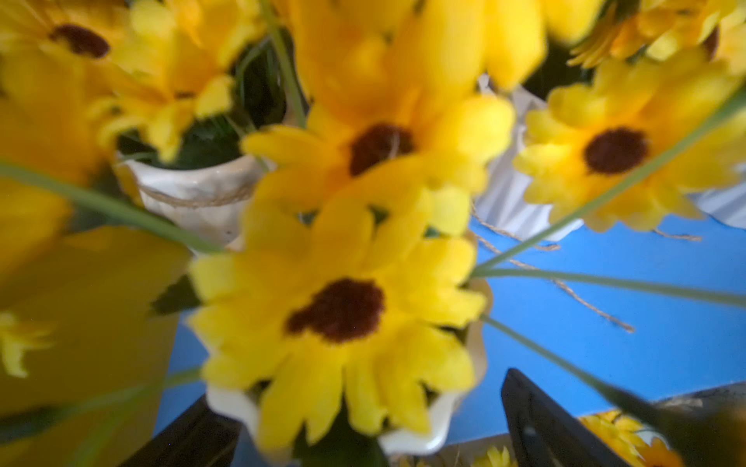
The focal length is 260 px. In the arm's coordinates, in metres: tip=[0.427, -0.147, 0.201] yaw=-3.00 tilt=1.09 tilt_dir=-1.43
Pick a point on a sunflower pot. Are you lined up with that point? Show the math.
Sunflower pot: pixel (522, 219)
Spot straight below the gripper: (372, 395)
Gap right in the image ~ 0.097 m
Gap up in the image ~ 0.090 m
Image right, in the arm's axes = (cos(yaw), sin(yaw)) = (cos(-3.00), sin(-3.00)) = (-0.990, -0.141)
Image up, in the arm's axes = (-sin(yaw), cos(yaw)) = (0.141, -0.990)
Move = gap right * image right + gap up * image up = 0.097 * (-0.990, -0.141) + 0.090 * (0.141, -0.990) = (-0.083, -0.103) m
Goal = tip + move = (0.427, -0.147) + (-0.083, -0.103) = (0.344, -0.250) m
Distance to move = sqrt((-0.083)**2 + (-0.103)**2) = 0.132 m
Lined up (within 0.02 m)? 0.132 >= 0.02, so no
